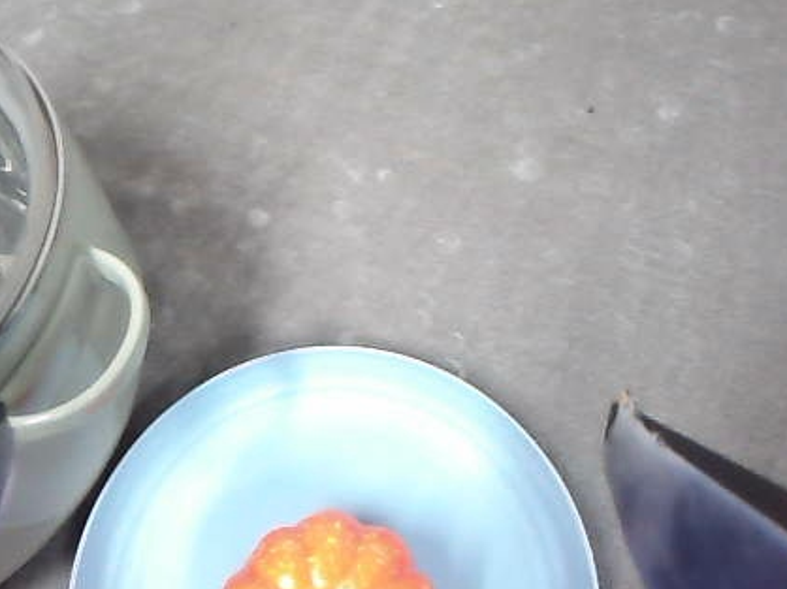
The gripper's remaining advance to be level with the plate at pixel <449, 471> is 187 millimetres.
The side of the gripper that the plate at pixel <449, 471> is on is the right.
